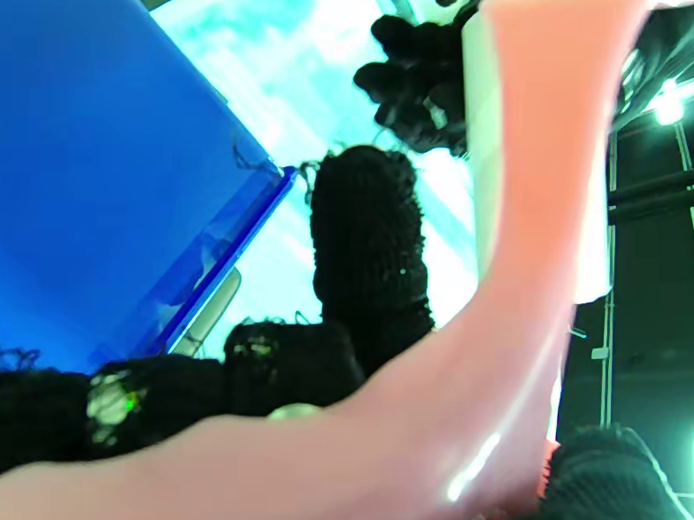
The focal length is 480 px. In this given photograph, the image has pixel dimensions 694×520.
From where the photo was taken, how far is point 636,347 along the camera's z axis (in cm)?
261.2

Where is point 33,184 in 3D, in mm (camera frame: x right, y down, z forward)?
(-140, -34, 205)

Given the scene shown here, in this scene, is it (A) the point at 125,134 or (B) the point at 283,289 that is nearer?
(A) the point at 125,134

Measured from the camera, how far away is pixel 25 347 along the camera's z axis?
203mm

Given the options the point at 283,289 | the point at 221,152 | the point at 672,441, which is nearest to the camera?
the point at 221,152

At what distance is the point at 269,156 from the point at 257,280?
0.307m

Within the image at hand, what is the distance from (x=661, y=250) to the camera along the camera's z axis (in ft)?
9.280

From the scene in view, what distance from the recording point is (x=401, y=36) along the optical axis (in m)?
0.239

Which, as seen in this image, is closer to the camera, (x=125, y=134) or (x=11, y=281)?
(x=11, y=281)

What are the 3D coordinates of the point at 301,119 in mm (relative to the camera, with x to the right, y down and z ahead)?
(-76, -226, 783)

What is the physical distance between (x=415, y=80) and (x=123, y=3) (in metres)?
0.175

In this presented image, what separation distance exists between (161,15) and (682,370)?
2.717 m

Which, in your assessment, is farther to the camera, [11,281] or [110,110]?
[110,110]

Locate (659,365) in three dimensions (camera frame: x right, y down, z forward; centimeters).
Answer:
(153.7, 52.6, 249.8)

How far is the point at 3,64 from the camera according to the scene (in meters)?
0.207

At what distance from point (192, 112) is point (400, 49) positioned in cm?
12.7

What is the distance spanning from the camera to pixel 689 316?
2542mm

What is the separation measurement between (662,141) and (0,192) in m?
3.790

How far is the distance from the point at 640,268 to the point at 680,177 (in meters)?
0.629

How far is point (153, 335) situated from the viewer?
0.754 feet

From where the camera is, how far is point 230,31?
723 millimetres

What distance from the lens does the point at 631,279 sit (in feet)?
9.336

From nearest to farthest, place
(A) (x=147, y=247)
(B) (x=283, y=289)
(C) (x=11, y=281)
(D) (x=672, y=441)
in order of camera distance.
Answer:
1. (C) (x=11, y=281)
2. (A) (x=147, y=247)
3. (B) (x=283, y=289)
4. (D) (x=672, y=441)
